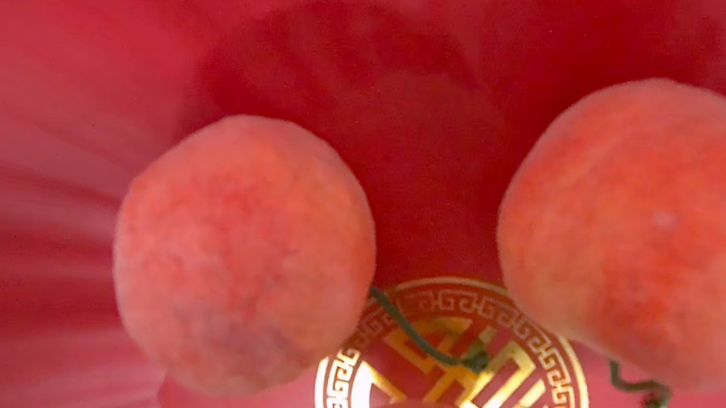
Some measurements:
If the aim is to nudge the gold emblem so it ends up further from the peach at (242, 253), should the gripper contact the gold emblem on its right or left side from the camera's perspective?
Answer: Left.
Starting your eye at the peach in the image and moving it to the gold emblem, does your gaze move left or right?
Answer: Right.
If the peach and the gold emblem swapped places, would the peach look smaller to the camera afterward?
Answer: Yes.
